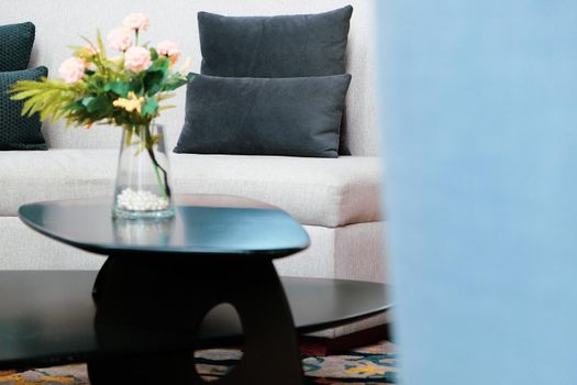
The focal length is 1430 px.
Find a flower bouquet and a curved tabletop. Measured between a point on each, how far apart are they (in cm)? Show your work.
Flower bouquet: at (119, 106), depth ≈ 319.6 cm
Curved tabletop: at (175, 232), depth ≈ 290.3 cm
Offset across the image ≈ 31.3 cm
Depth offset = 319.6 - 290.3 = 29.3 cm
Total distance = √(offset across the image² + depth offset²) = √(31.3² + 29.3²) = 42.9 cm
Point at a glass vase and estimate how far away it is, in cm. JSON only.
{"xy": [143, 175], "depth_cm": 320.6}
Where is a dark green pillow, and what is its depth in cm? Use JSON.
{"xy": [263, 116], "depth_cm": 445.8}
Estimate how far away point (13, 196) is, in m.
4.05
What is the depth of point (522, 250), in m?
1.48
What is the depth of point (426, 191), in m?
1.48
